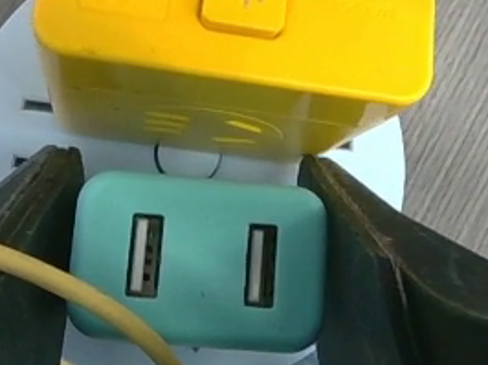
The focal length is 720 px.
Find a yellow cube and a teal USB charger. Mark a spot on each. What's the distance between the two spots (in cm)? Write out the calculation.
Yellow cube: at (184, 43), depth: about 10.0 cm
Teal USB charger: at (215, 263), depth: about 11.1 cm
Offset across the image: about 3.4 cm
Depth offset = 11.1 - 10.0 = 1.1 cm
Total distance = sqrt(offset across the image^2 + depth offset^2) = sqrt(3.4^2 + 1.1^2) = 3.6 cm
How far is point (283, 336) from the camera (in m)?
0.110
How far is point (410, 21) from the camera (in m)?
0.105
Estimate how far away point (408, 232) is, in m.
0.100
